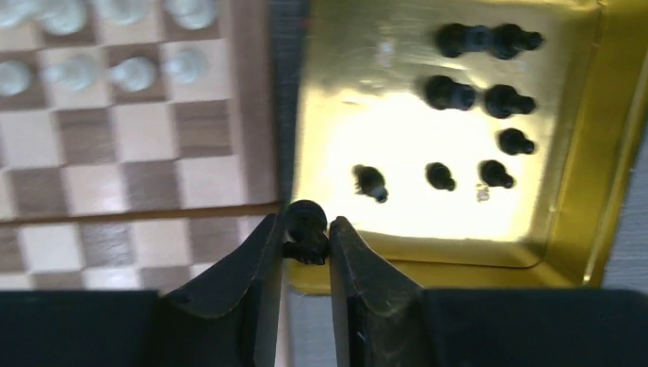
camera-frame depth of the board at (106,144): 21.0 centimeters.
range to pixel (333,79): 23.0 centimeters.
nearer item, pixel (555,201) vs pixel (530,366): Pixel (530,366).
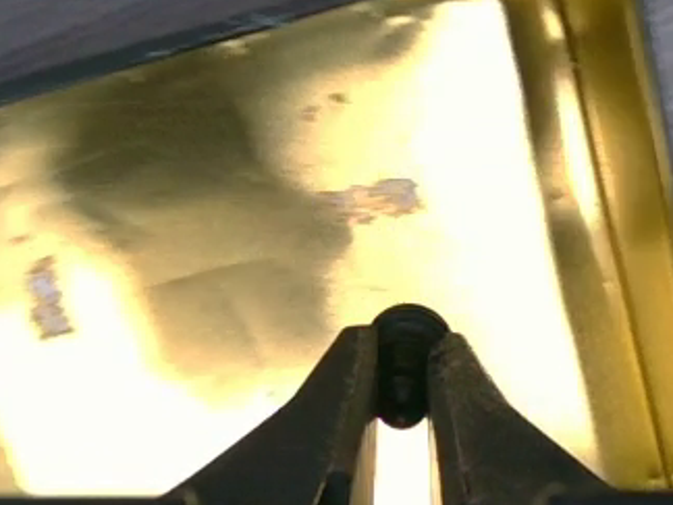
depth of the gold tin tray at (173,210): 19.3 centimeters.
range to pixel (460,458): 8.9 centimeters.
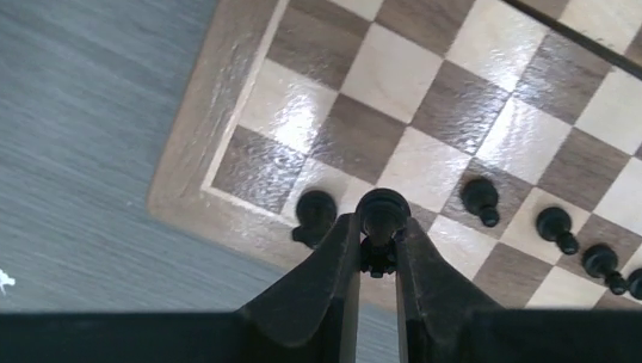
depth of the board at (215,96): 20.6 centimeters.
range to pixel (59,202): 25.9 centimeters.
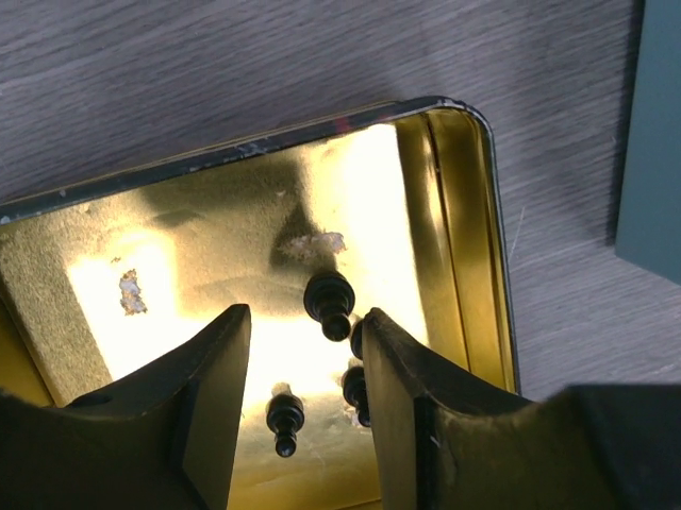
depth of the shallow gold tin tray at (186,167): 11.2 centimeters.
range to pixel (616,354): 20.6 centimeters.
